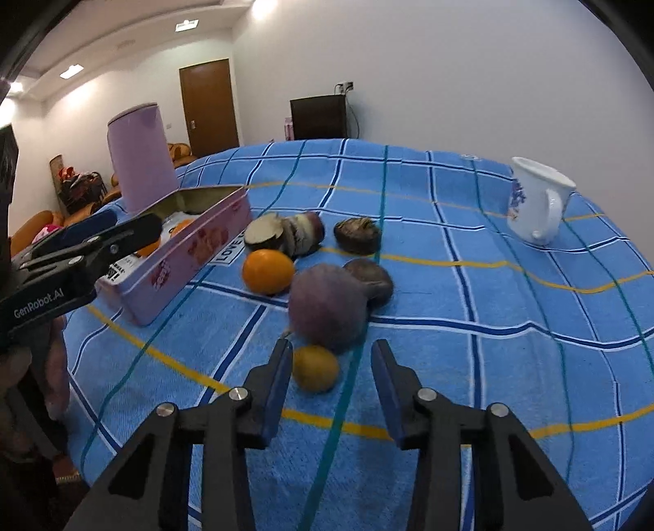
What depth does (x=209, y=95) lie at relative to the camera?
296.7cm

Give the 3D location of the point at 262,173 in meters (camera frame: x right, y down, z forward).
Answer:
(-0.122, -0.194, 0.410)

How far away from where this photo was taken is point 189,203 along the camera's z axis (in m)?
0.34

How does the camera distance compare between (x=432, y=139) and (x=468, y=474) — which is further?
(x=432, y=139)

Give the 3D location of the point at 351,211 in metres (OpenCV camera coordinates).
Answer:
(0.027, -0.087, 0.304)

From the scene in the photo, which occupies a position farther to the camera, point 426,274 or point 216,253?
point 216,253

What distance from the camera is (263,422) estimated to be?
0.221 feet

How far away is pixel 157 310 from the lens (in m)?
0.18

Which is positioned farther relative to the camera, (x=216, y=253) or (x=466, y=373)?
(x=216, y=253)

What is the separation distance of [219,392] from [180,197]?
1.078 ft

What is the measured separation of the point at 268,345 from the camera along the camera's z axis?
0.16 meters

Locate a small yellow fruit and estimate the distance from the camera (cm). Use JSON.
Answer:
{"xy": [315, 367], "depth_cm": 12.6}

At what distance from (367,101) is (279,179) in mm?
1532

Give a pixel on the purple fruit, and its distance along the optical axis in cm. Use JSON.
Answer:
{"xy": [329, 312], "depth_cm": 13.4}

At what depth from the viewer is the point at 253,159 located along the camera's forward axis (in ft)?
1.42

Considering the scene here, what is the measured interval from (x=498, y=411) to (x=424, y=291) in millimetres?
134

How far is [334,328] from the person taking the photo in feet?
0.45

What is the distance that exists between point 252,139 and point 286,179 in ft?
12.38

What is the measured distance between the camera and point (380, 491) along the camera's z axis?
8.6 cm
